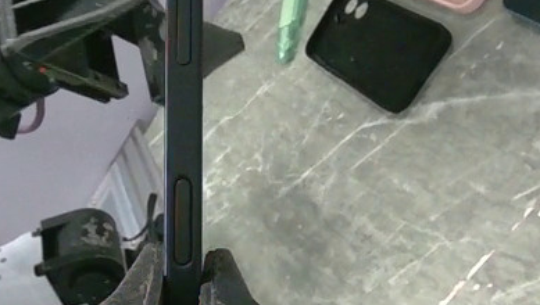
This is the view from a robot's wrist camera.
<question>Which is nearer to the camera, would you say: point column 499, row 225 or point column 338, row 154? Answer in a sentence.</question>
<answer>Of point column 499, row 225 and point column 338, row 154, nearest the camera position is point column 499, row 225.</answer>
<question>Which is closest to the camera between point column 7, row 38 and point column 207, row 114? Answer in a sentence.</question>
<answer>Between point column 7, row 38 and point column 207, row 114, the one more in the foreground is point column 7, row 38.</answer>
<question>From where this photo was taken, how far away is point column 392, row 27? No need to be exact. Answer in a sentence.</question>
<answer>Seen from the camera, point column 392, row 27 lies at a depth of 518 millimeters.</answer>
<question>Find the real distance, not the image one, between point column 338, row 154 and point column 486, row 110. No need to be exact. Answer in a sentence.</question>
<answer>The estimated distance from point column 486, row 110 to point column 338, row 154 is 134 millimeters.</answer>
